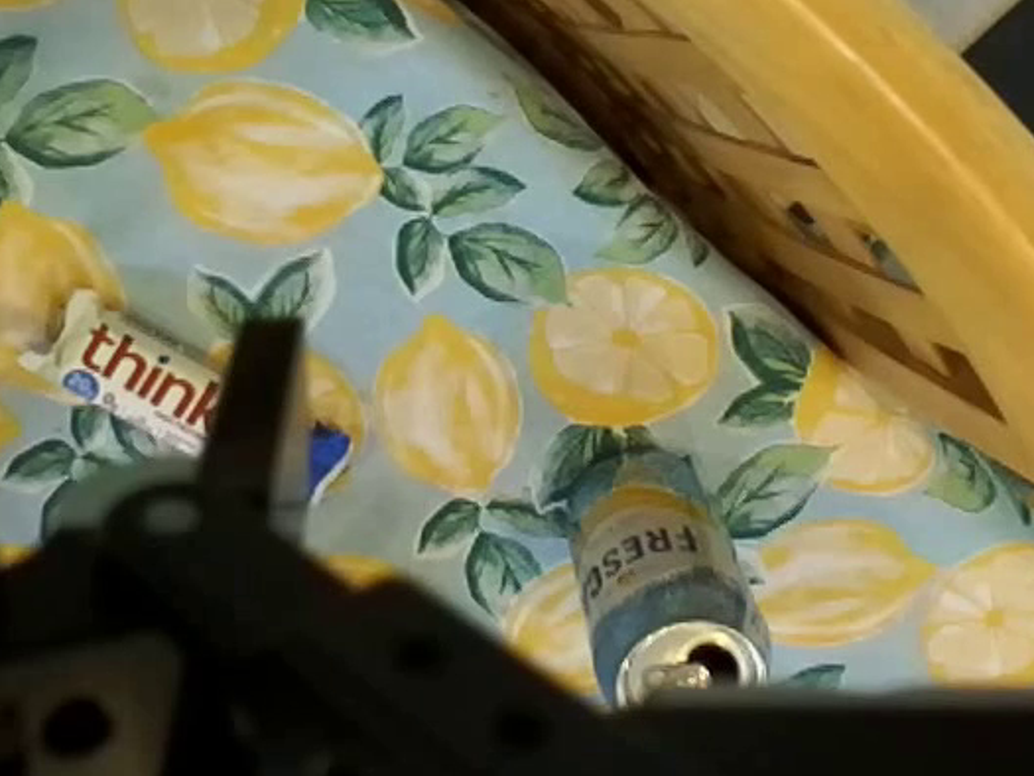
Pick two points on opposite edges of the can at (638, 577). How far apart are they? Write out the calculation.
Physical size ≈ 6.1 cm
Edge pixels: (579, 589), (737, 559)
Size in the image = √((737 - 579)² + (589 - 559)²) = 161 px
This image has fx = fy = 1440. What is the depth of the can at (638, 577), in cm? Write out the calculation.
Distance = focal length · physical size / size in the image = 1440 · 6.1 / 161 = 54.6 cm
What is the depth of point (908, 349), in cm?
55.0
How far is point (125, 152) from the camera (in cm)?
57.7
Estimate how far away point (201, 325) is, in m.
0.601
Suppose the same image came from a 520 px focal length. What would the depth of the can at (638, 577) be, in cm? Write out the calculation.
Distance = focal length · physical size / size in the image = 520 · 6.1 / 161 = 19.7 cm
